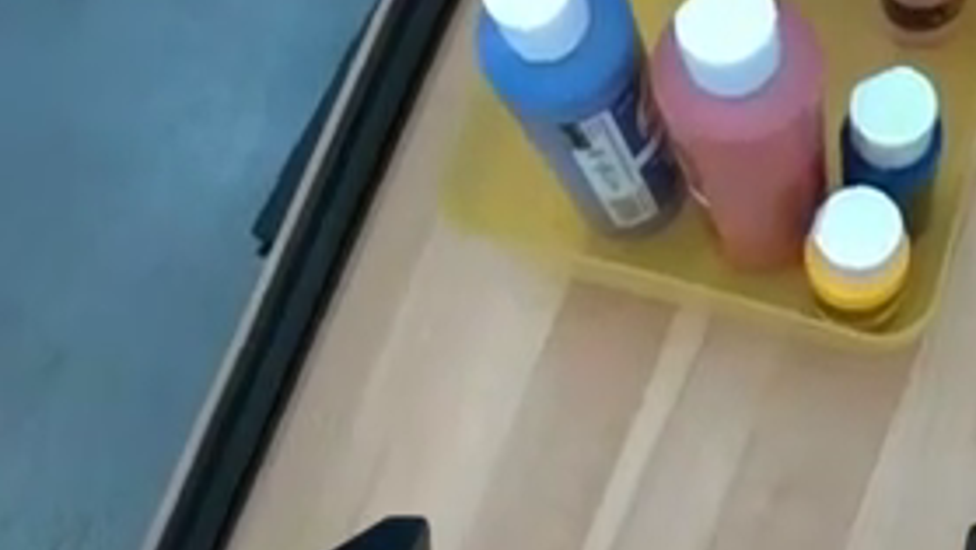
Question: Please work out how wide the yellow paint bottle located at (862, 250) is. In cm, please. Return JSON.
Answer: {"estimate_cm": 3.1}

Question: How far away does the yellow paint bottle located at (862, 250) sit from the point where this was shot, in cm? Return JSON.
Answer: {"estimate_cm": 34.8}

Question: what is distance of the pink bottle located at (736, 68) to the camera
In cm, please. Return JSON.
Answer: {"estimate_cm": 30.7}

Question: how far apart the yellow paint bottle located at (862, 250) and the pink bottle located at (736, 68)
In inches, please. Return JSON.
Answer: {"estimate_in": 2.9}

